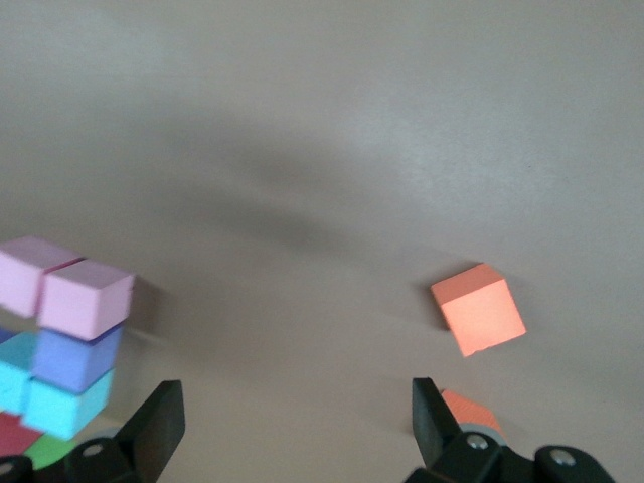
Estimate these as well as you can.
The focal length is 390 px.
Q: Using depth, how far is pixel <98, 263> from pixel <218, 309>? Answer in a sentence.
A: The estimated distance from pixel <218, 309> to pixel <98, 263> is 15.3 cm.
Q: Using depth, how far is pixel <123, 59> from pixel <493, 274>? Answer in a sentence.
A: The estimated distance from pixel <493, 274> to pixel <123, 59> is 44.0 cm.
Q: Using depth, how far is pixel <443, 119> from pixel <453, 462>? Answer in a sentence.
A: The estimated distance from pixel <453, 462> to pixel <443, 119> is 35.3 cm.
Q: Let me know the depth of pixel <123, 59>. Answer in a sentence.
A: Relative to the camera, pixel <123, 59> sits at a depth of 40.7 cm.
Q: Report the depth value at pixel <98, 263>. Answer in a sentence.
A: Seen from the camera, pixel <98, 263> lies at a depth of 45.6 cm.
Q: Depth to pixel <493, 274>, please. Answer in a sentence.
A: Judging by eye, pixel <493, 274> is 38.0 cm from the camera.
